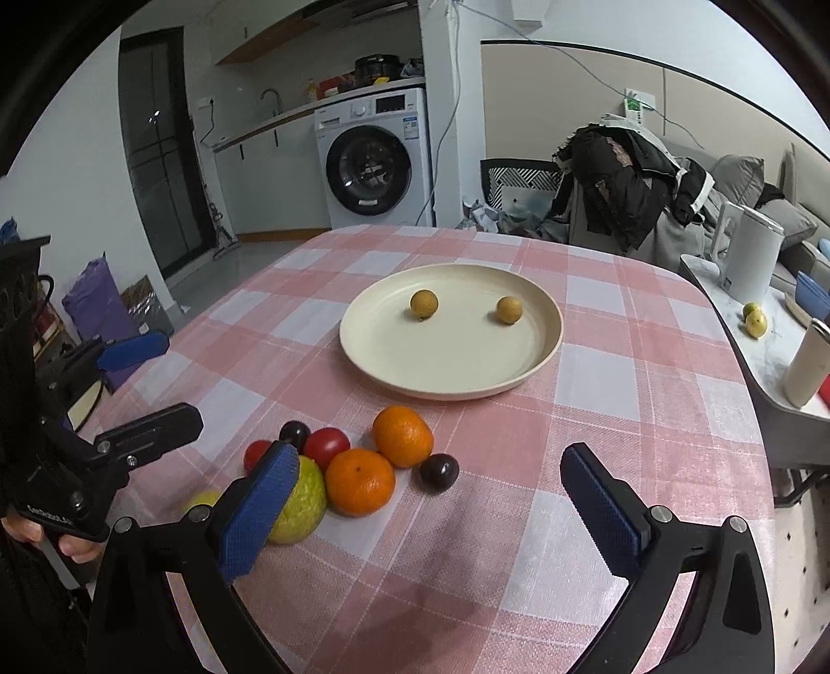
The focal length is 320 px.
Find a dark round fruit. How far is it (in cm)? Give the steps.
Pixel: (439, 471)
Endpoints: (424, 487), (453, 457)
Apparent span = √((453 - 424)² + (487 - 457)²) = 42 px
Real span ≈ 2.4 cm
Depth = focal length · real span / apparent span = 320 · 2.4 / 42 = 18.3 cm
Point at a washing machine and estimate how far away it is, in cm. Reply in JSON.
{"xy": [373, 139], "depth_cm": 122.2}
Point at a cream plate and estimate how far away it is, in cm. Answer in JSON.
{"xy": [459, 354], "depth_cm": 26.9}
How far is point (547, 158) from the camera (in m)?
1.451
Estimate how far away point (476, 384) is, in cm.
24.0
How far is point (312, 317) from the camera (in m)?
0.340
